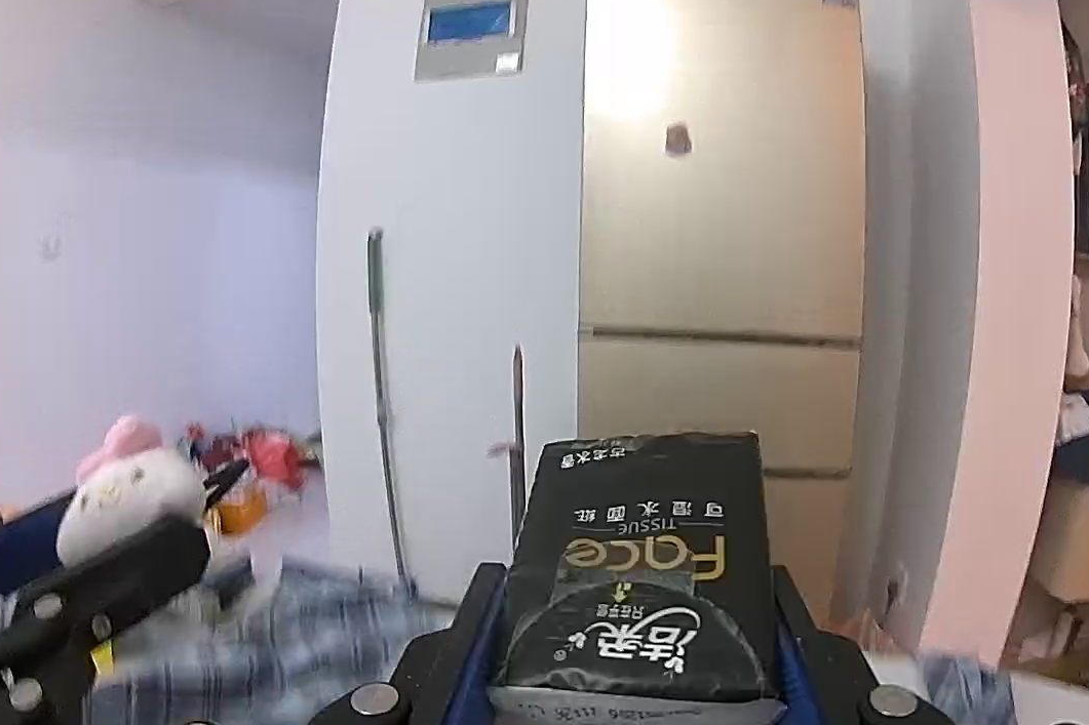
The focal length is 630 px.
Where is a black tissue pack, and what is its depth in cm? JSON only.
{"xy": [640, 604], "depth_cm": 9.9}
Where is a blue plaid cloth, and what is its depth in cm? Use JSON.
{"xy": [327, 632], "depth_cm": 48.9}
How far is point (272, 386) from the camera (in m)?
3.172
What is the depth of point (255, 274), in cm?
295.3
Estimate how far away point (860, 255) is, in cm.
105.2
